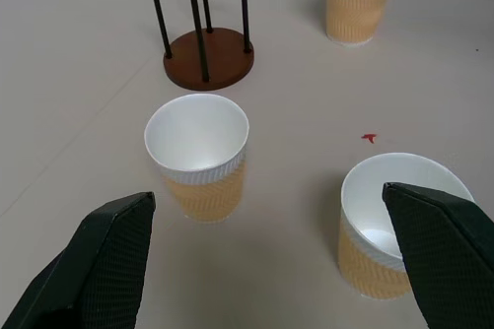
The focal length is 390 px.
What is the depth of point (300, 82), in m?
0.39
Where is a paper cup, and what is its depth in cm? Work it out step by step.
Position in the image: (195, 136)
Edges: (189, 216), (200, 93)
Apparent size = √((200 - 189)² + (216 - 93)²) = 123 px
True size ≈ 9.1 cm
Depth = focal length × true size / apparent size = 390 × 9.1 / 123 = 28.9 cm
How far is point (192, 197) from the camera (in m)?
0.26
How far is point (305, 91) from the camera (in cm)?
38.1
